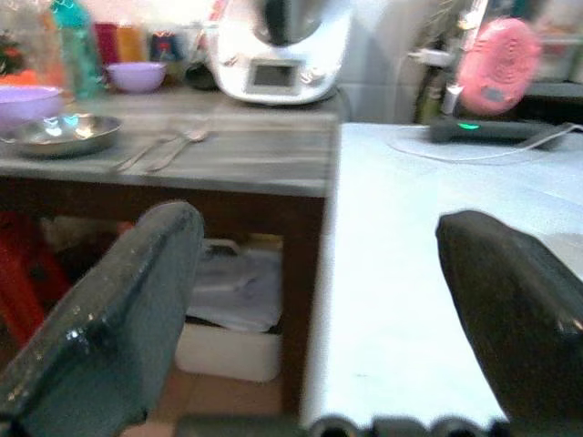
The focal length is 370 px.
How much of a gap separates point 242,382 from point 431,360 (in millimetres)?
902

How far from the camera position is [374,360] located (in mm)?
204

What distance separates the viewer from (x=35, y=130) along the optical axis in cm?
56.6

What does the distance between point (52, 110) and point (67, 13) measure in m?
0.356

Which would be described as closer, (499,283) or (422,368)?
(499,283)

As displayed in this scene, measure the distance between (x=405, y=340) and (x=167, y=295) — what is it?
183mm

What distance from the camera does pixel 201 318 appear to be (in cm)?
90.4

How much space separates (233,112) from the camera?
0.771 m

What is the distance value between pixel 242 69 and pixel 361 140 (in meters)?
0.348

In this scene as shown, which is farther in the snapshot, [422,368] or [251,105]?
[251,105]

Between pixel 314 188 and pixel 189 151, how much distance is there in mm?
209

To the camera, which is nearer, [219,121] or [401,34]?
[219,121]

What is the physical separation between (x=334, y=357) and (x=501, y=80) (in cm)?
60.1

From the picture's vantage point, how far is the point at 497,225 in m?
0.085

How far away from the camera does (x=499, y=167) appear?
1.652 feet

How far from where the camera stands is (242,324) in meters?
0.883

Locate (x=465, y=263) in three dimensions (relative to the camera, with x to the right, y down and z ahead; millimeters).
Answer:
(42, 12, 87)

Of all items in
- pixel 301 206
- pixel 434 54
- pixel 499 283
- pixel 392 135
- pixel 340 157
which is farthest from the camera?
pixel 434 54

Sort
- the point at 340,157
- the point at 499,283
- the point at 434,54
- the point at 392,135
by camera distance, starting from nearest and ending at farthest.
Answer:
the point at 499,283
the point at 340,157
the point at 392,135
the point at 434,54

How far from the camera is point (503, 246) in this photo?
7.6 cm

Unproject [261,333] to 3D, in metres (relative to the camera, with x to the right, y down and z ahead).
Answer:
(-0.065, 0.290, 0.891)

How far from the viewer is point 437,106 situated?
2.394 ft

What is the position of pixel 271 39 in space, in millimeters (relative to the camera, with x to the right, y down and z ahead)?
(-38, -381, 804)
